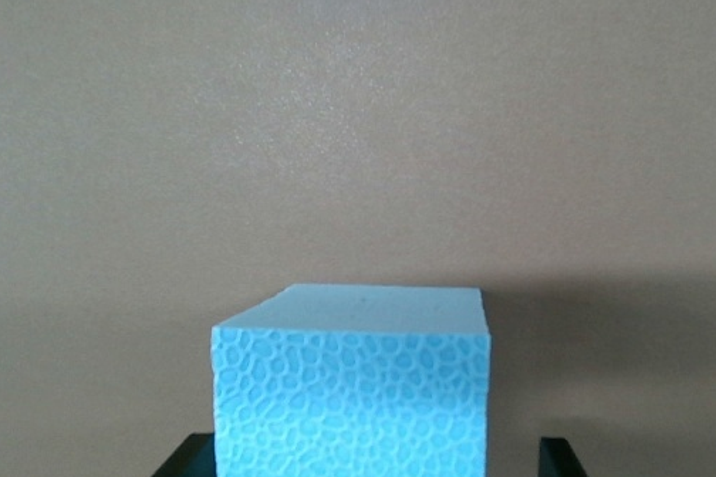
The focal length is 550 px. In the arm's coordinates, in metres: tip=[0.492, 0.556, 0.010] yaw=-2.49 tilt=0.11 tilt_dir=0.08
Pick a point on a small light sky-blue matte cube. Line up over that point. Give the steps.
Small light sky-blue matte cube: at (353, 439)
Going straight down, the gripper lands at: (383, 449)
Offset right in the picture ~ 0.002 m
Offset up in the picture ~ 0.024 m
Picture right, in the arm's axes = (cos(yaw), sin(yaw)) = (cos(-2.49), sin(-2.49)) = (-0.795, -0.606)
Picture up, in the arm's axes = (-sin(yaw), cos(yaw)) = (0.606, -0.795)
Move = offset right * picture right + offset up * picture up = 0.002 * (-0.795, -0.606) + 0.024 * (0.606, -0.795) = (0.013, -0.020) m
Target = tip + move = (0.492, 0.556) + (0.013, -0.020) = (0.505, 0.536) m
Distance to move = sqrt(0.013**2 + (-0.020)**2) = 0.024 m
Lined up before moving (within 0.02 m)? 0.024 >= 0.02, so no
